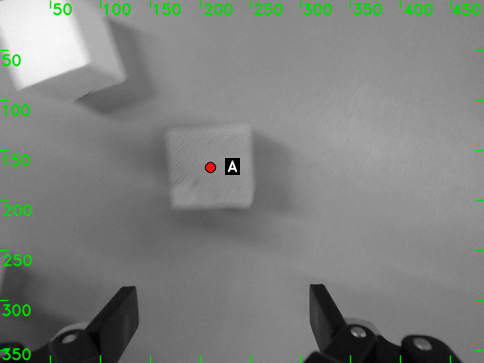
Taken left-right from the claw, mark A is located 1.3 centimeters left.
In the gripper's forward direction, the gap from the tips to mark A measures 6.1 centimeters.
